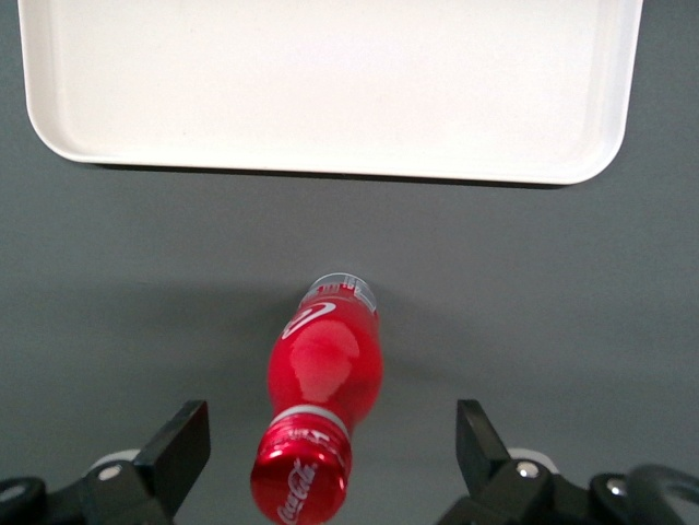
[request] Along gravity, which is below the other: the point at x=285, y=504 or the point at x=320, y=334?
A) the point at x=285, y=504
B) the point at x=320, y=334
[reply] B) the point at x=320, y=334
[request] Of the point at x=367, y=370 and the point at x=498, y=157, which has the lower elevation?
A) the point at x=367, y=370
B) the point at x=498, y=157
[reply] B) the point at x=498, y=157
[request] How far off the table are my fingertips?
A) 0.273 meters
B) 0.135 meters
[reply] B) 0.135 meters
